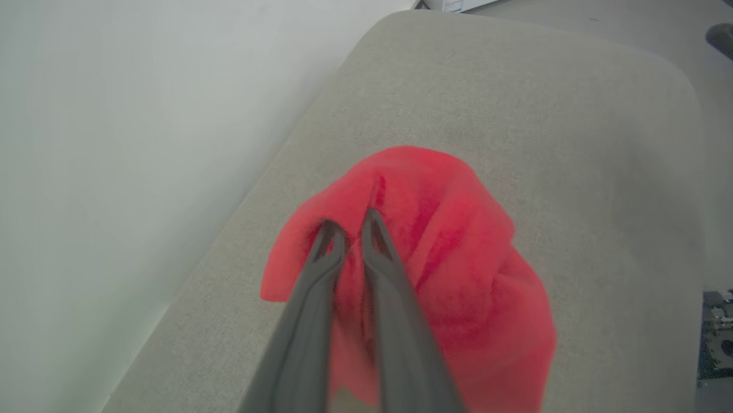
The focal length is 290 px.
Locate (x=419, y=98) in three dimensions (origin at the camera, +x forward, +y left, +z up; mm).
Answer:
(421, -78, 163)

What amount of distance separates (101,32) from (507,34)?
58.0 centimetres

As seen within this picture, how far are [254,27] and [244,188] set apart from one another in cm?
29.9

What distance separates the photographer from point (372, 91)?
0.448 meters

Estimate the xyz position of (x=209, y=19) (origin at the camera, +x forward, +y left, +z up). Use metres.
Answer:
(0.400, 0.233, 0.277)

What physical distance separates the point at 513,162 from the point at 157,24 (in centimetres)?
48.9

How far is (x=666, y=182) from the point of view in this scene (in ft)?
1.064

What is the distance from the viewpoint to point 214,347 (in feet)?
1.013

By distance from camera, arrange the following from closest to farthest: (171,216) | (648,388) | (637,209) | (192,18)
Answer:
(648,388), (637,209), (192,18), (171,216)

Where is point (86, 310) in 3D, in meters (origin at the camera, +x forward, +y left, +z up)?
(0.393, 0.406, -0.152)

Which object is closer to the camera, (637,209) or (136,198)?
(637,209)

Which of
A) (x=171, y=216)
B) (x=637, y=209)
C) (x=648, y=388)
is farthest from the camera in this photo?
(x=171, y=216)

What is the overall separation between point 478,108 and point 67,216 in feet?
1.825

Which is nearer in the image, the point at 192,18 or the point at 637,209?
the point at 637,209

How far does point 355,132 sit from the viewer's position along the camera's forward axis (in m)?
0.411

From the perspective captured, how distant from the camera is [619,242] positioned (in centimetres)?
30.3

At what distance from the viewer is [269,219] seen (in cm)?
37.1

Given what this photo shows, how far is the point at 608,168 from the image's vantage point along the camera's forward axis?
33.9cm

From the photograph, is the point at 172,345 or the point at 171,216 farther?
the point at 171,216

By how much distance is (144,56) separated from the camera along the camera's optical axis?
1.136 feet

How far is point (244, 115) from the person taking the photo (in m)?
0.521

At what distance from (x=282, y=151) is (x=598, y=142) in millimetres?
432

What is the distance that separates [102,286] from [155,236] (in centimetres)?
9.8
